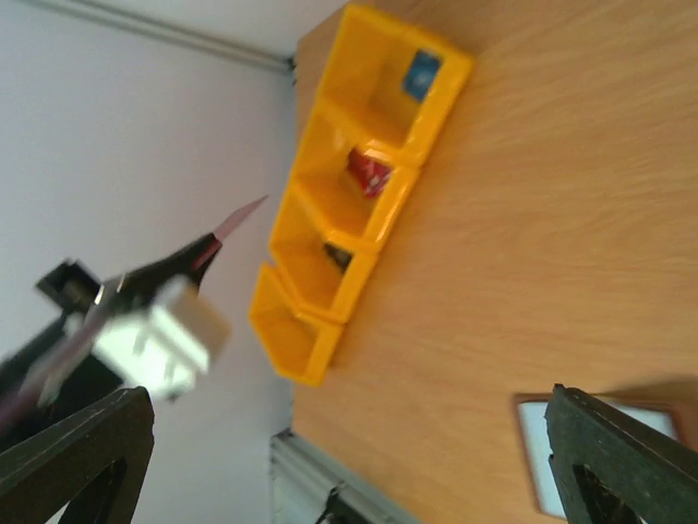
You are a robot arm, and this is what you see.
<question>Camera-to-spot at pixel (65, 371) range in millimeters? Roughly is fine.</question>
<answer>The camera is separated from the spot at pixel (65, 371) by 223 millimetres.</answer>
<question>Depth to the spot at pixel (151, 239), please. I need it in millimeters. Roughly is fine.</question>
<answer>The camera depth at the spot at pixel (151, 239) is 700 millimetres.</answer>
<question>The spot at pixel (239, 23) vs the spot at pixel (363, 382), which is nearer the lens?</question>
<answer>In the comparison between the spot at pixel (239, 23) and the spot at pixel (363, 382), the closer to the camera is the spot at pixel (363, 382).</answer>
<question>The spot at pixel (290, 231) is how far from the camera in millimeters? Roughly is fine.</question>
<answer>The camera sees the spot at pixel (290, 231) at a depth of 675 millimetres.</answer>
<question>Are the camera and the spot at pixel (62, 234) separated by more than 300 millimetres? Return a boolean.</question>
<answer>True</answer>
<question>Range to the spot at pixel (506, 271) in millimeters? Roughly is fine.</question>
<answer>In this image, the depth of the spot at pixel (506, 271) is roughly 420 millimetres.</answer>
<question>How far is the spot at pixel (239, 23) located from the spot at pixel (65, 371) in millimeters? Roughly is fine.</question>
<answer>Going straight from the spot at pixel (239, 23) to the spot at pixel (65, 371) covers 655 millimetres.</answer>
